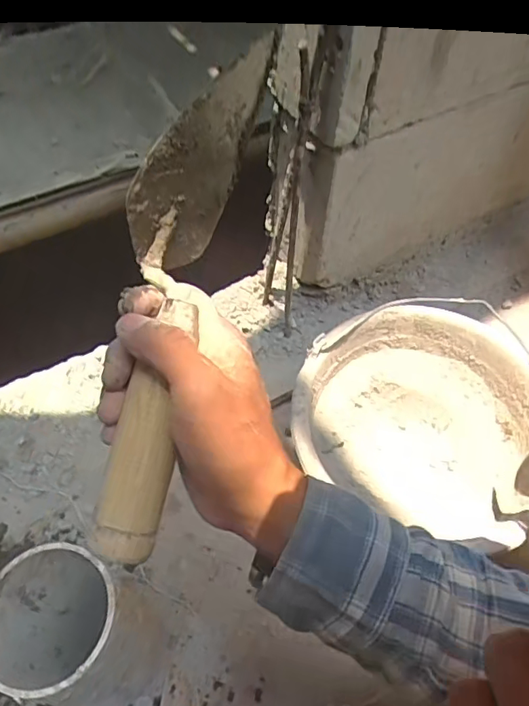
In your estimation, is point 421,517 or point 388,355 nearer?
point 421,517

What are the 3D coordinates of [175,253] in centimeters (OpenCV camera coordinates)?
(-5.3, -5.9, 31.4)

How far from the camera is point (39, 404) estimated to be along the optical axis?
61.6 centimetres

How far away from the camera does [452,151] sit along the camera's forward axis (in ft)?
2.069

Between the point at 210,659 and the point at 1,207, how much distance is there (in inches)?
25.83

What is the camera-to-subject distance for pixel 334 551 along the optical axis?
252 mm

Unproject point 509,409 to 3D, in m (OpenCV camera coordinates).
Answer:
(0.244, 0.056, 0.531)

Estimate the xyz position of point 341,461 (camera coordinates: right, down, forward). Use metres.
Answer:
(0.071, 0.099, 0.490)

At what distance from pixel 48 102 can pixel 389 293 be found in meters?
0.665

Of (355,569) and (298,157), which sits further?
(298,157)

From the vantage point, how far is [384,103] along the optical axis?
484 millimetres

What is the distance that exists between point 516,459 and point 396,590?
1.022ft

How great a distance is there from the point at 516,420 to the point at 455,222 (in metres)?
0.329

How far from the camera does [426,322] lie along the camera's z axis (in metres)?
0.553

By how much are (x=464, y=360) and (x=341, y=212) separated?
204 mm

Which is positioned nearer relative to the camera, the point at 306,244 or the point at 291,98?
the point at 291,98

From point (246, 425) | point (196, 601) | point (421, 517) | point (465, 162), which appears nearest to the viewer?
point (246, 425)

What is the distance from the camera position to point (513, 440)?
520mm

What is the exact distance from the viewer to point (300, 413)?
466 millimetres

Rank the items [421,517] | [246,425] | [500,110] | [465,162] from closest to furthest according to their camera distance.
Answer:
[246,425] → [421,517] → [500,110] → [465,162]

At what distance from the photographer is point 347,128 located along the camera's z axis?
47.6 centimetres

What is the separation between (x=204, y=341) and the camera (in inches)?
10.83

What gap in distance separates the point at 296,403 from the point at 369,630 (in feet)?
0.777
